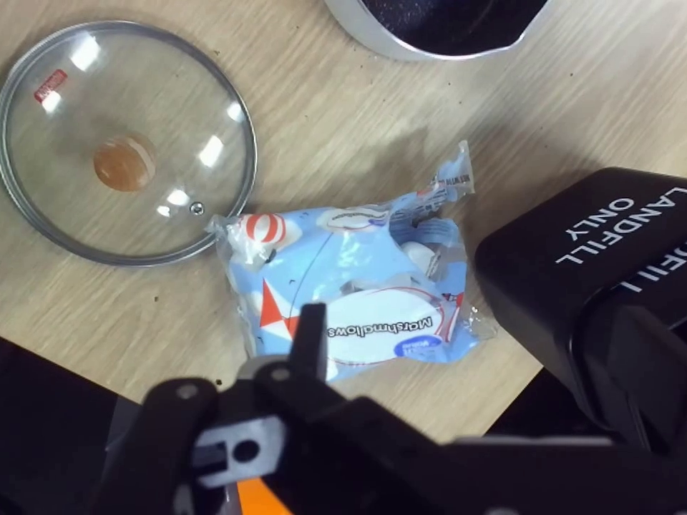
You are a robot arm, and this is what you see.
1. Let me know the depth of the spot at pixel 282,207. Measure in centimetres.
42.8 centimetres
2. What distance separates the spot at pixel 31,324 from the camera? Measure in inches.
16.0 inches
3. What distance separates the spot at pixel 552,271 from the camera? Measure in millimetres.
367 millimetres
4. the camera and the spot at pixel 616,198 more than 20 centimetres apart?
yes
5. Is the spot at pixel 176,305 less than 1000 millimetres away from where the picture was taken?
yes
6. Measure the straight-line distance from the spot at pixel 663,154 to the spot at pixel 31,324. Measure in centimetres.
58.1 centimetres
